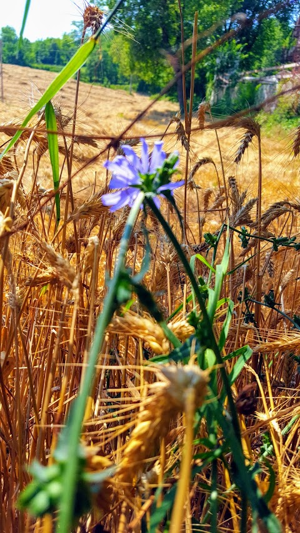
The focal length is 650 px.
The physical width of the blue chicory flower @ (140, 175) comes out to 1.4 inches.
The camera sees the blue chicory flower @ (140, 175) at a depth of 10.4 inches.
